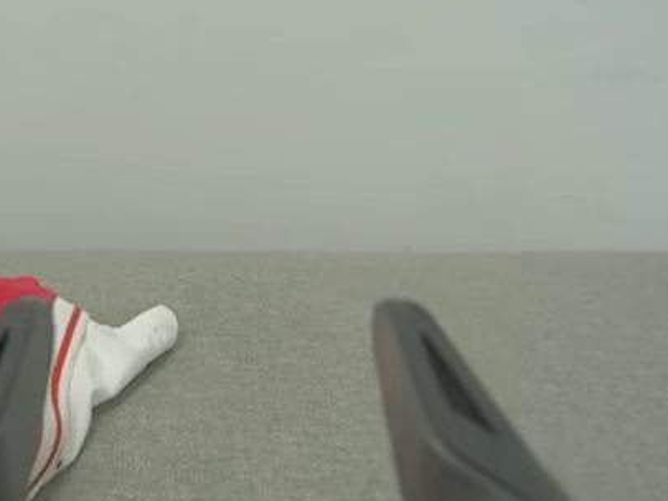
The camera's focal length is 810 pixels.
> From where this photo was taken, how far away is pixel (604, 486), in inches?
Roughly 13.0 inches
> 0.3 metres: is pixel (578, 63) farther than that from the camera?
Yes
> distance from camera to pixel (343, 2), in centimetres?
Roughly 58.9 centimetres
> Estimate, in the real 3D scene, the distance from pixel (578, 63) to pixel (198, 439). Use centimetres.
Roughly 43.0 centimetres
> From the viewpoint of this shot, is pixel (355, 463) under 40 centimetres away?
Yes
